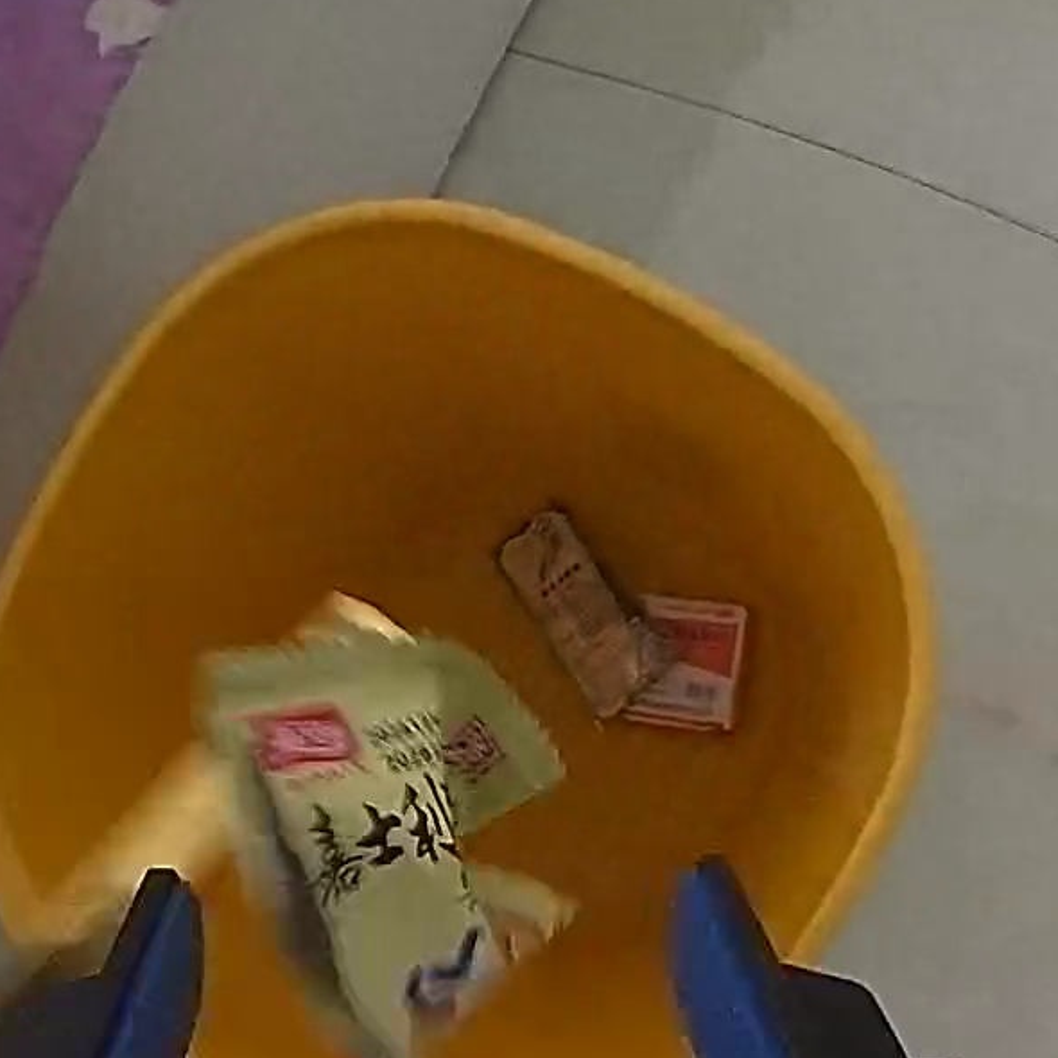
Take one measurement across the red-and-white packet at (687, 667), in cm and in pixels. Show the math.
Real span: about 5.1 cm
Opposite edges: (680, 729), (695, 599)
Span in pixels = sqrt((695 - 680)^2 + (729 - 599)^2) = 131 px
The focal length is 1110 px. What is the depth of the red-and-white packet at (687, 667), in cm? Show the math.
Distance from the camera = focal length * real span / span in pixels = 1110 * 5.1 / 131 = 43.2 cm
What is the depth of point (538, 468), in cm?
42.5
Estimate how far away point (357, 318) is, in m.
0.291
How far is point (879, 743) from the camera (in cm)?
22.1
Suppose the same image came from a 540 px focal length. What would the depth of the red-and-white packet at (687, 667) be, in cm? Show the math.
Distance from the camera = focal length * real span / span in pixels = 540 * 5.1 / 131 = 21.0 cm
